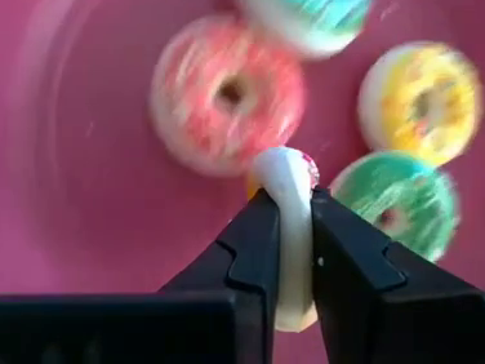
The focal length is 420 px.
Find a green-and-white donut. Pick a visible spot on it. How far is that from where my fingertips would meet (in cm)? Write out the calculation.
Where the fingertips would meet: pixel (292, 205), depth ~ 10.9 cm
Green-and-white donut: pixel (397, 194), depth ~ 13.9 cm
Ahead = object depth - fingertip depth = 13.9 - 10.9 = 3.0 cm
Right of the fingertips ~ 3.8 cm
Down from the fingertips ~ 0.2 cm
Total distance = sqrt(ahead**2 + right**2 + down**2) = sqrt(3.0**2 + 3.8**2 + 0.2**2) = 4.8 cm
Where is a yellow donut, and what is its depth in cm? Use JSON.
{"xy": [421, 97], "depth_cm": 15.4}
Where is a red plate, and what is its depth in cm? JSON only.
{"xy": [80, 214], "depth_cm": 12.5}
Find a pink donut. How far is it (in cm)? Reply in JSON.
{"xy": [228, 81], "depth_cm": 13.0}
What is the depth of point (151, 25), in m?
0.140
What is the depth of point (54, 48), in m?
0.121
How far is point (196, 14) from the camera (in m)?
0.146
